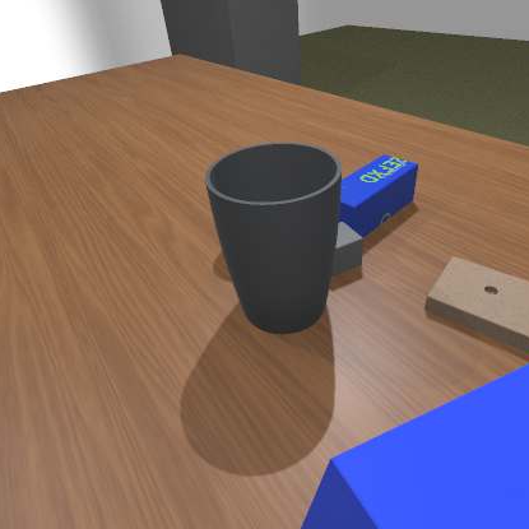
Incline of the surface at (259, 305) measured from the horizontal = 83°
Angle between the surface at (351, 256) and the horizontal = 90°
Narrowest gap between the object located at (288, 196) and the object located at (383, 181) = 4.4 cm
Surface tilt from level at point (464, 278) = 0°
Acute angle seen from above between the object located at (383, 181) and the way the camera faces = 51°
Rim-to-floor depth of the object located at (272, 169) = 9.3 cm
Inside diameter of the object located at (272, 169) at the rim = 6.5 cm
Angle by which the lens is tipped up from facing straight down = 50°
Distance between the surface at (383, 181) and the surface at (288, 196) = 9.6 cm
